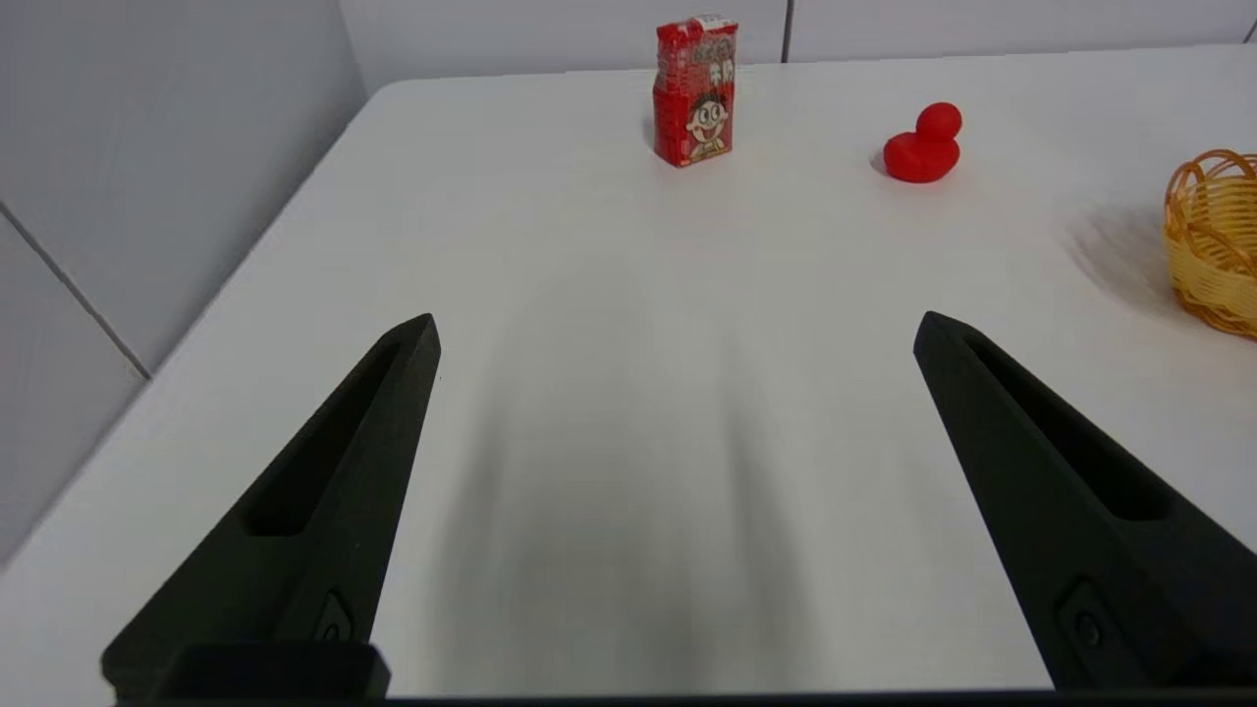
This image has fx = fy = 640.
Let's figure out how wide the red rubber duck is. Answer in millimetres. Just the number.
34

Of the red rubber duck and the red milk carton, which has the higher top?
red milk carton

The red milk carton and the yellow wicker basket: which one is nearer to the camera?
yellow wicker basket

